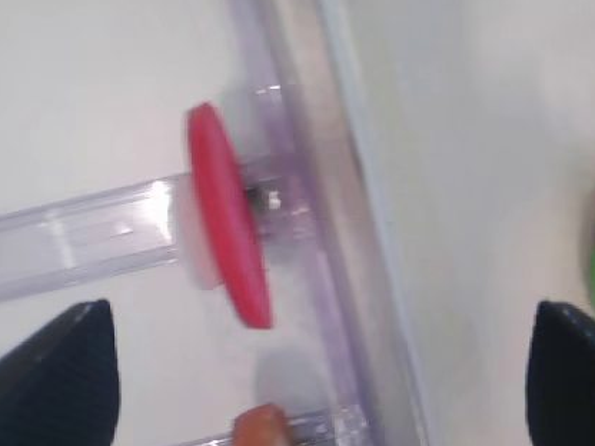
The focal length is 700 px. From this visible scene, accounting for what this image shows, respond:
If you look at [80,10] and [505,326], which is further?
[505,326]

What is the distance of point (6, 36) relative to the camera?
0.877 feet

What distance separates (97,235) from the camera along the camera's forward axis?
0.286 metres

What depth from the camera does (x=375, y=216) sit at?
0.937 ft

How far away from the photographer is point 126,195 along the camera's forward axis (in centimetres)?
28.2

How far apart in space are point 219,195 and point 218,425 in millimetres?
140

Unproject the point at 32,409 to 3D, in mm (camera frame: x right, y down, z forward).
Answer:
(-36, 25, 99)

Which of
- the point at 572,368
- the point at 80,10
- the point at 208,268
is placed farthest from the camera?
the point at 208,268

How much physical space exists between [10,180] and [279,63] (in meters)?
0.115

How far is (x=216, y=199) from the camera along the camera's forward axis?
0.668 ft

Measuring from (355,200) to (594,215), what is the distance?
0.324 ft

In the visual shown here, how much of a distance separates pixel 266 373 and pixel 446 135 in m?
0.125

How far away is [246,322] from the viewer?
0.235 meters

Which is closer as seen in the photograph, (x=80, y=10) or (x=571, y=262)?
(x=80, y=10)

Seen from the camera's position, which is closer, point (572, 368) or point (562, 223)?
point (572, 368)

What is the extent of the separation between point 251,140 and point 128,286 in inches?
3.08

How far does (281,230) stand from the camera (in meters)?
0.289

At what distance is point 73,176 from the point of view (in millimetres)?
280

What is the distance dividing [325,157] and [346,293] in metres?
0.058

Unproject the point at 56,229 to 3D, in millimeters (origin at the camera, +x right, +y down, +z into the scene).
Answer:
(-96, 2, 285)

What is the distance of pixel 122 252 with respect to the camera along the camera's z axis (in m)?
0.288

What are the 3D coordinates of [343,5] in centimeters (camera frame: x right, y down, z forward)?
(1.8, -8.5, 26.6)

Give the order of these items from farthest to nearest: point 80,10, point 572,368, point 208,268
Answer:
point 208,268 → point 80,10 → point 572,368
